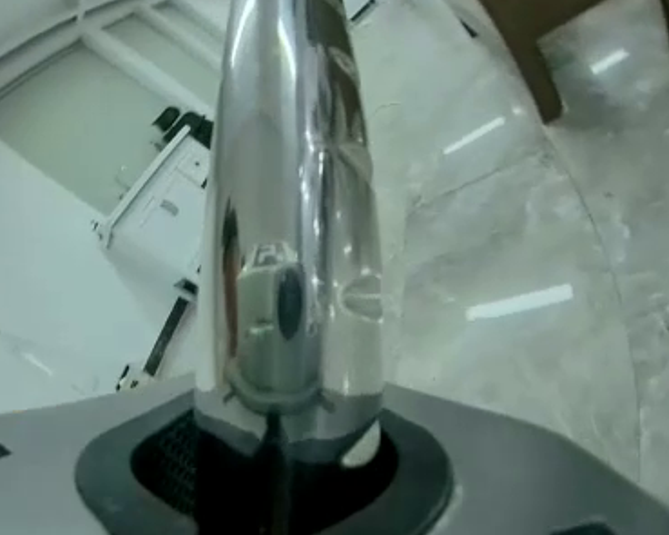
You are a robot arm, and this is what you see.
| more remote of the spot at pixel [504, 263] and the spot at pixel [91, 86] | the spot at pixel [91, 86] |
| lens-to-spot at pixel [399, 374] distance | 1.9ft |
| camera range to the spot at pixel [120, 176] | 5.4ft |
| range to the spot at pixel [387, 91] | 4.4ft |
| the spot at pixel [48, 383] camera distance | 3.5ft |
| the spot at pixel [91, 86] to the spot at pixel [120, 176] straight line | 4.1ft |
| distance from camera to the spot at pixel [394, 66] | 4.7ft |
